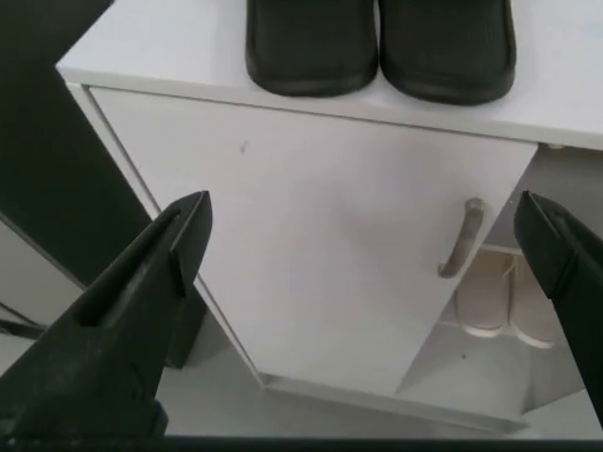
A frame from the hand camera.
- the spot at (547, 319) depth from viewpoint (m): 0.552
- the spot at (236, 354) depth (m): 0.958
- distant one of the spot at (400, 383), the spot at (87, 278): spot at (400, 383)
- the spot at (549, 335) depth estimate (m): 0.545
